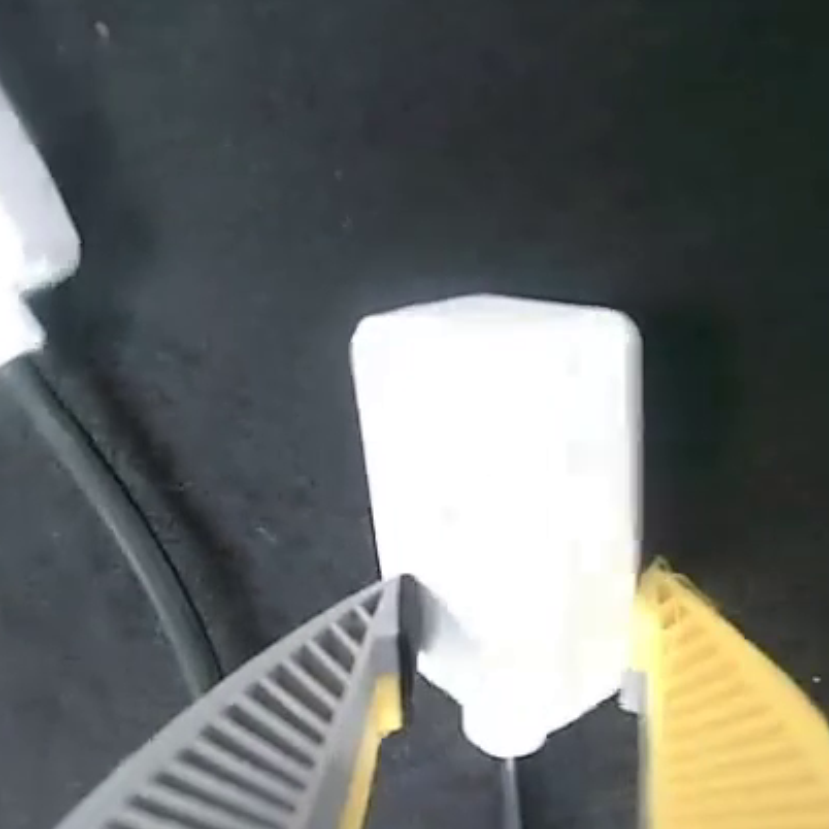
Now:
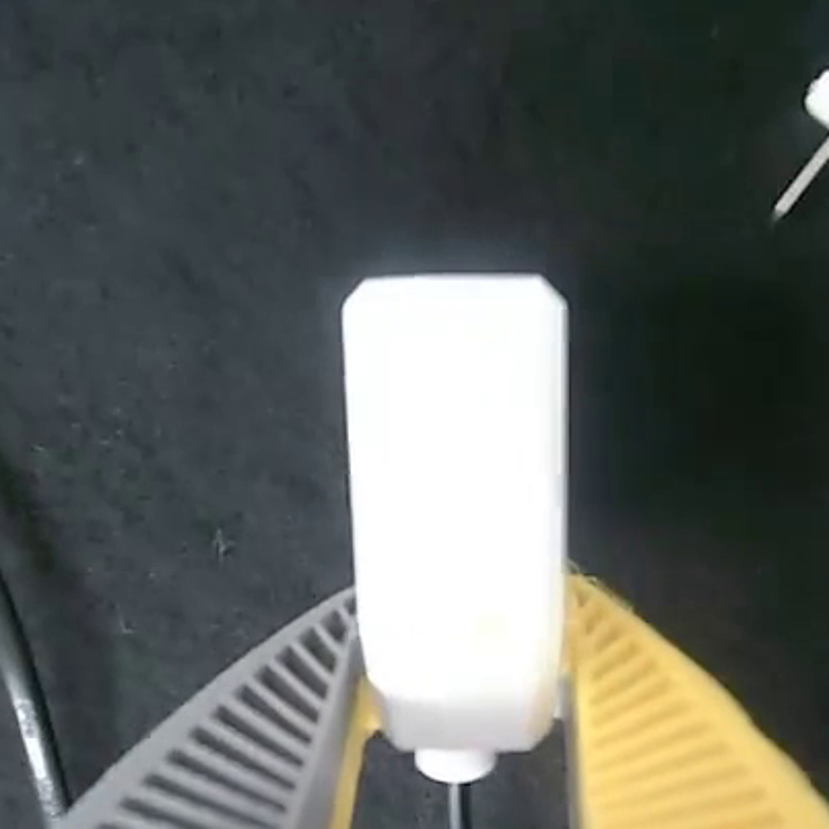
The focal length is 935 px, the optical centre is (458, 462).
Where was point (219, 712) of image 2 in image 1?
on the gripper
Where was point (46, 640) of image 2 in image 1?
hidden
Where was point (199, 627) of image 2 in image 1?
hidden
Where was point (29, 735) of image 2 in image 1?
out of view
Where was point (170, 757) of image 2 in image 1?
on the gripper
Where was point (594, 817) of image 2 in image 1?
on the gripper
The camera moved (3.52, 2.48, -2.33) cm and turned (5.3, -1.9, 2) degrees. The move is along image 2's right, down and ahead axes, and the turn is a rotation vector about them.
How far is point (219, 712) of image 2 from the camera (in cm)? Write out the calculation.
Same point in image 1: it moves with the camera, so can't triangulate
Depth by eye ≈ 10.0 cm
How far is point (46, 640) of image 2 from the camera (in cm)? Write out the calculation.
Same point in image 1: hidden, so can't triangulate
Depth by eye ≈ 16.2 cm
